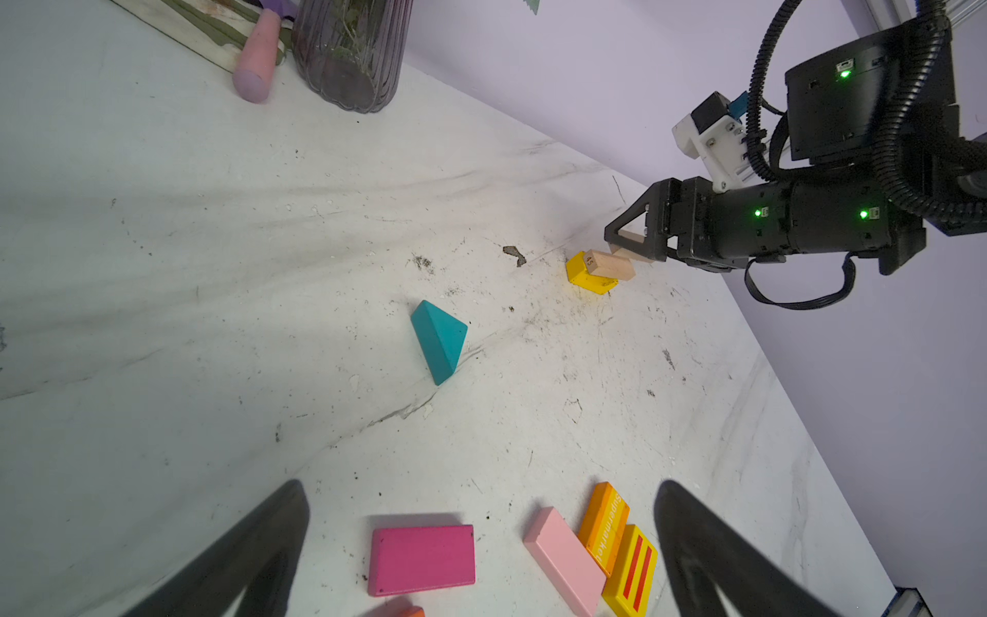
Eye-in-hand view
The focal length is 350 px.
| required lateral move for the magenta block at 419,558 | Left. |
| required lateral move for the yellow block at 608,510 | Right. |
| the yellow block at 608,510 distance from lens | 11.1 inches. |
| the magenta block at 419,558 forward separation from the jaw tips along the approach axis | 2.2 inches. |
